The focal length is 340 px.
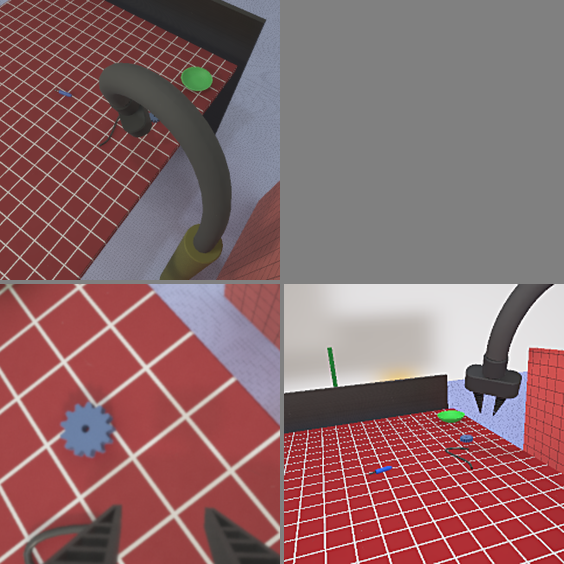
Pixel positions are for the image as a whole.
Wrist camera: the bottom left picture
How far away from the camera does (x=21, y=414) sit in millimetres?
260

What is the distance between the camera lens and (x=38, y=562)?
0.778ft

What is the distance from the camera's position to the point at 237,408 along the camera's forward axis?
0.232 meters

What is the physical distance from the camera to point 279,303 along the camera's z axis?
81.5 centimetres

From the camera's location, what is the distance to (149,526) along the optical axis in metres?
0.228

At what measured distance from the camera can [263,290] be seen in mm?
835

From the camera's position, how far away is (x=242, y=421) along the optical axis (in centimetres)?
23.0

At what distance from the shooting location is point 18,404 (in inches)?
10.34
